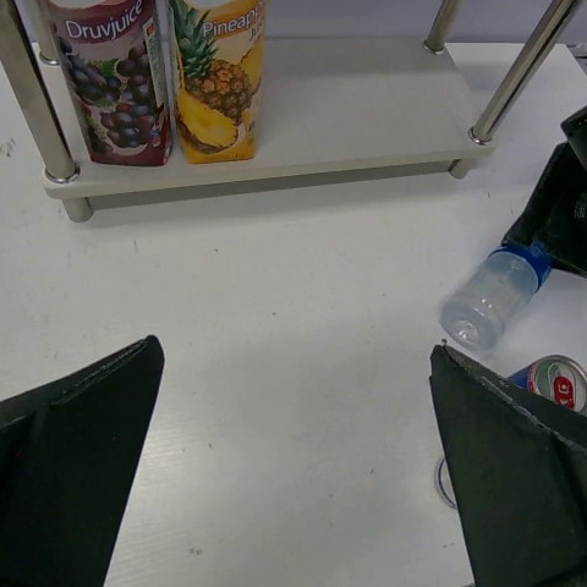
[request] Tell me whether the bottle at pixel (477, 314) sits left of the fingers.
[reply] No
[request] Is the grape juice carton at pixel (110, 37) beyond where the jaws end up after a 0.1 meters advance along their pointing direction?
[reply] Yes
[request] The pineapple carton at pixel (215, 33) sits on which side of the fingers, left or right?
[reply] Left
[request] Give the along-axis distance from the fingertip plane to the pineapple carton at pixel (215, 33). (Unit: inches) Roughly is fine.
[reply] 11 inches
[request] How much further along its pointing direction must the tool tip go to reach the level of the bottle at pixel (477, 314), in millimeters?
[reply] 212 millimeters
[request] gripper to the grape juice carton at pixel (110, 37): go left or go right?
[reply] Left
